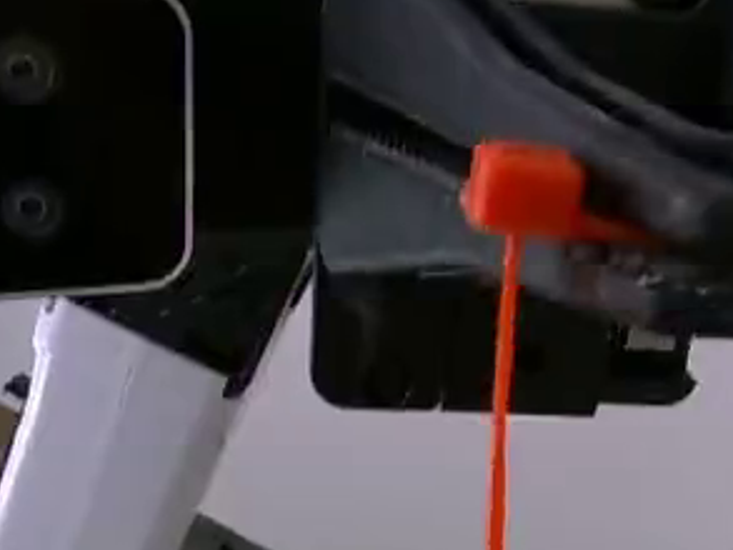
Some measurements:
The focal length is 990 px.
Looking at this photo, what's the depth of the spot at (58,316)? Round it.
Looks like 0.26 meters.

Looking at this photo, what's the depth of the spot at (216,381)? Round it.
Looks like 0.26 meters.

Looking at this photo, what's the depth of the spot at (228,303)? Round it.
Looks like 0.25 meters.

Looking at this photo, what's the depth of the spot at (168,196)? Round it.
Looks like 0.14 meters.

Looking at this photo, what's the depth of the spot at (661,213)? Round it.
Looks like 0.07 meters.

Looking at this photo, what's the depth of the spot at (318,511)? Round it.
Looks like 0.89 meters.

